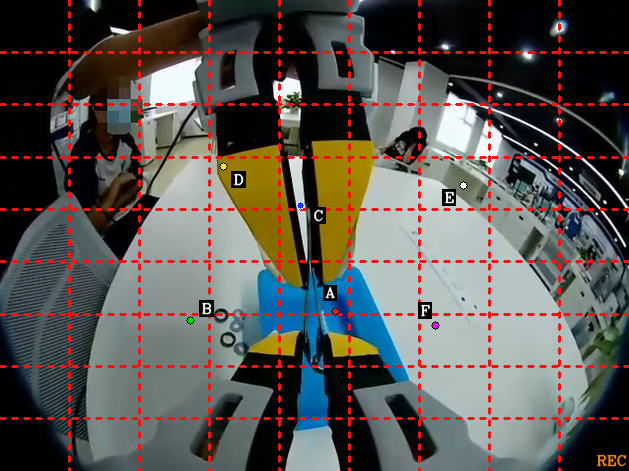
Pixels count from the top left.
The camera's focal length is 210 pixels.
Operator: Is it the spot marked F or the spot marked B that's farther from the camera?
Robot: spot marked F
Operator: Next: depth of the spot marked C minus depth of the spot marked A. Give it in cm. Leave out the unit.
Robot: 20.0
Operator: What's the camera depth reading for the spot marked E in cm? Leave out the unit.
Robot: 246.8
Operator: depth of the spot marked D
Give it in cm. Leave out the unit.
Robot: 5.7
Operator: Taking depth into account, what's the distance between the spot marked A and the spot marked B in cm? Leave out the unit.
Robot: 18.3
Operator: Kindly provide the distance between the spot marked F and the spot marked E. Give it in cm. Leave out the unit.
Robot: 314.1
